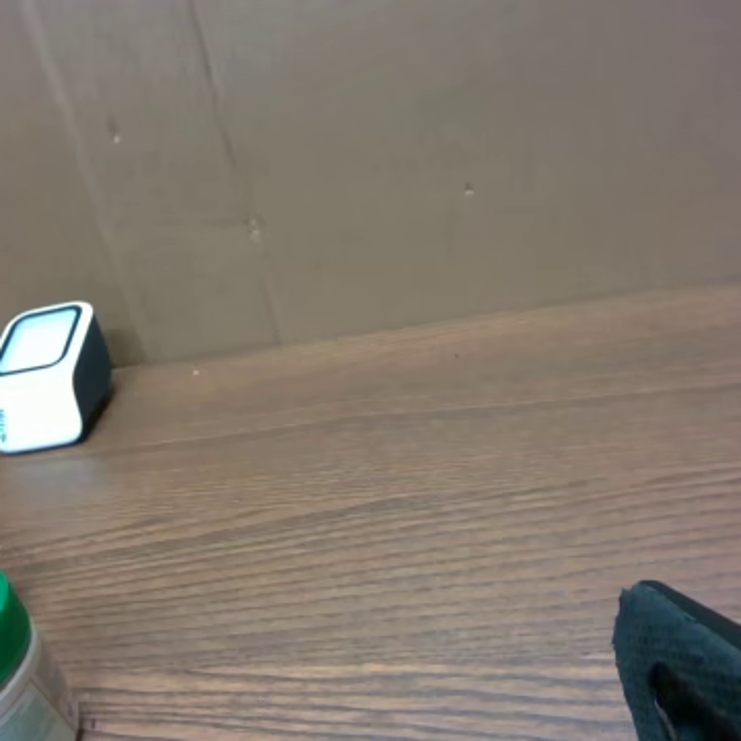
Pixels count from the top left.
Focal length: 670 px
In the tool frame, the up-or-down offset from the tool line to the small bottle is 15 cm down.
Compared with the jaws, the small bottle is off to the left.
The small bottle is at a depth of 26 cm.
